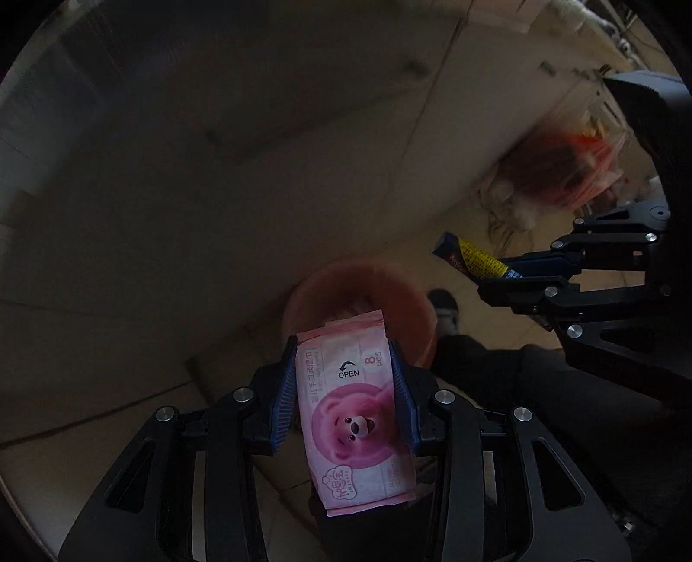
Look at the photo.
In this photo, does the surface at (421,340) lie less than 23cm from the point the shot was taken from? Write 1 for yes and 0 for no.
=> 0
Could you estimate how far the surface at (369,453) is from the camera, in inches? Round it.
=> The camera is 4in from the surface at (369,453).
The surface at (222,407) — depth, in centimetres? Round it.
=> Estimated at 7cm.
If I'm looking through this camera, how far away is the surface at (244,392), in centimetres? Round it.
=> Approximately 8cm.
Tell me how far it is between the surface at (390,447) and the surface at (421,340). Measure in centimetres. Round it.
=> 49cm
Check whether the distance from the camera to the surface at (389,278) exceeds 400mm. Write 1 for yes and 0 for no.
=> 1
